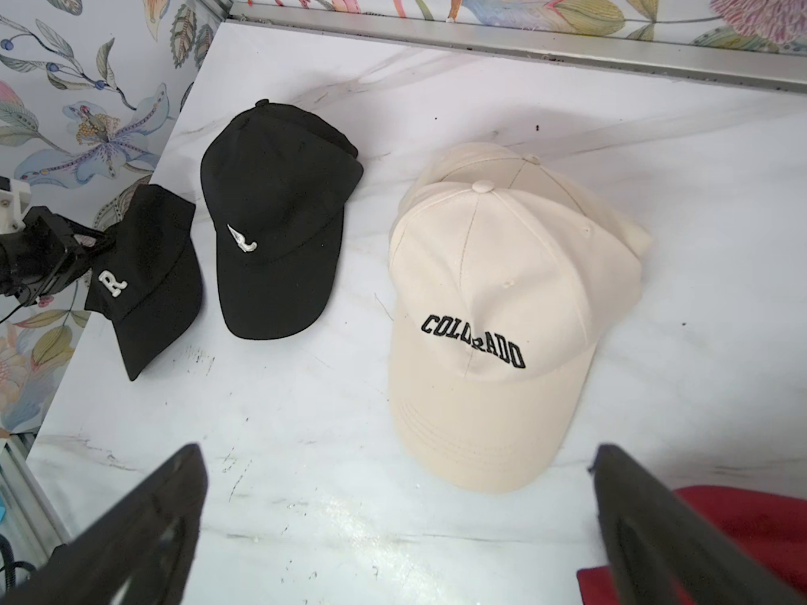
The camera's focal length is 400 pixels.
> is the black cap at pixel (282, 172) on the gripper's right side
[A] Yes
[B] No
B
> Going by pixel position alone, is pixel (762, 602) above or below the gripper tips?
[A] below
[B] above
A
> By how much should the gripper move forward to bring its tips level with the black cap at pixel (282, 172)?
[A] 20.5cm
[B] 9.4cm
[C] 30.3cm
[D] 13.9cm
C
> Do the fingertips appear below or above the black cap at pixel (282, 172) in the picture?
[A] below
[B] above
A
